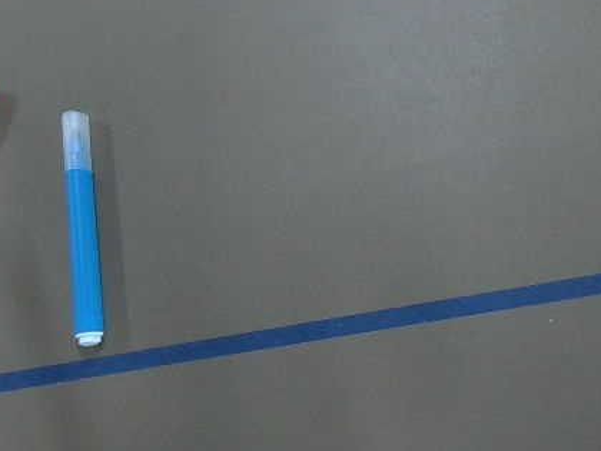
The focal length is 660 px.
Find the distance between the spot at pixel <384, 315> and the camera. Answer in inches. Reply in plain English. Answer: The camera sees the spot at pixel <384, 315> at a depth of 13.5 inches.
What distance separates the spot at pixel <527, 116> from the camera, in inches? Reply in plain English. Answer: The spot at pixel <527, 116> is at a depth of 14.1 inches.
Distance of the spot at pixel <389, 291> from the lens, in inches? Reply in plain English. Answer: From where the picture was taken, the spot at pixel <389, 291> is about 13.6 inches away.
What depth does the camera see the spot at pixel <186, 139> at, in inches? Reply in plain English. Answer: From the lens, the spot at pixel <186, 139> is about 14.9 inches away.
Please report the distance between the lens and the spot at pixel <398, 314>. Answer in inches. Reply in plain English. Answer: The estimated depth of the spot at pixel <398, 314> from the camera is 13.5 inches.
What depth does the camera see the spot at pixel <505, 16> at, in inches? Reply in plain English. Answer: The estimated depth of the spot at pixel <505, 16> from the camera is 14.6 inches.
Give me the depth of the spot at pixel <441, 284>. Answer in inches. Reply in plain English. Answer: The spot at pixel <441, 284> lies at roughly 13.5 inches from the camera.
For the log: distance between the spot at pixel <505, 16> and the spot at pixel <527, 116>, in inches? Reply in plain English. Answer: As the crow flies, the spot at pixel <505, 16> to the spot at pixel <527, 116> is 2.4 inches.
